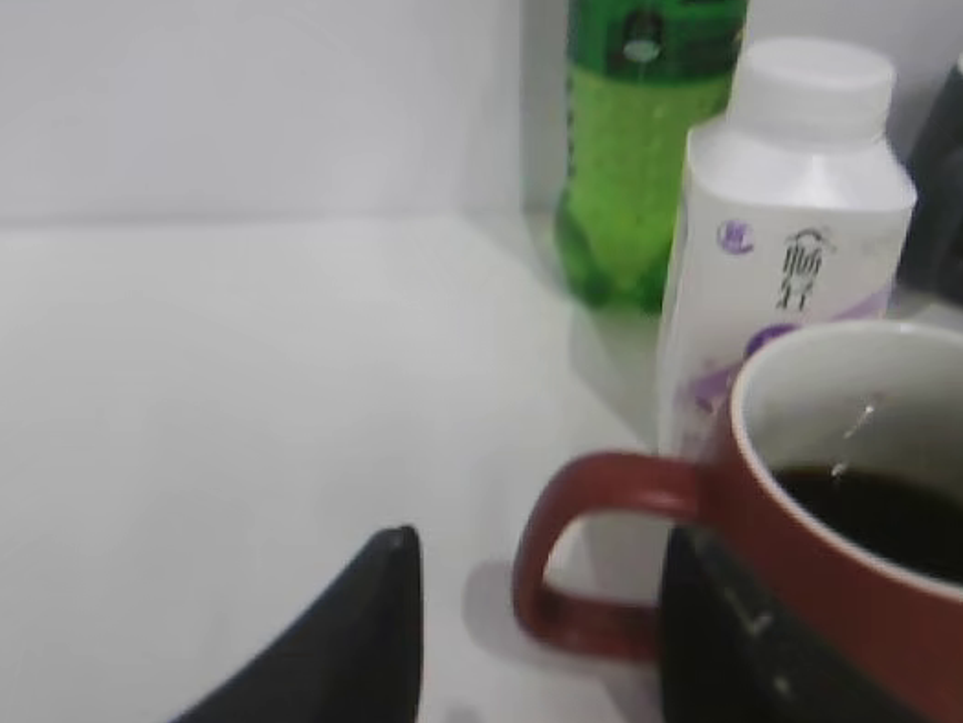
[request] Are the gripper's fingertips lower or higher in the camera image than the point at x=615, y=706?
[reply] higher
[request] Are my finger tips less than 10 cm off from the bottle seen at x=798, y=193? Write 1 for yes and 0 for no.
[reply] 0
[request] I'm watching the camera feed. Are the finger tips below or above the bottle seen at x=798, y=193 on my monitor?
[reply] below
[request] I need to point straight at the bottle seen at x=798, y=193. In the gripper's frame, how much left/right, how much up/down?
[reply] right: 6.6 cm, then up: 3.2 cm
